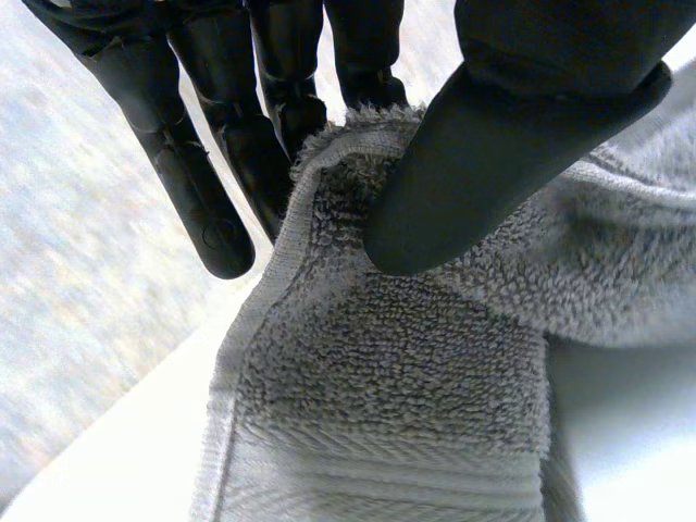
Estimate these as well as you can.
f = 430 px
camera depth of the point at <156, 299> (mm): 676
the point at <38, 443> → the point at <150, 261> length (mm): 307
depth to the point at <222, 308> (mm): 726
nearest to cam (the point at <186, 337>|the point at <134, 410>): point at <134, 410>
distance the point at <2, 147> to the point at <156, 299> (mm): 287
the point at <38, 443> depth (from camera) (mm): 620
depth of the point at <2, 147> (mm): 568
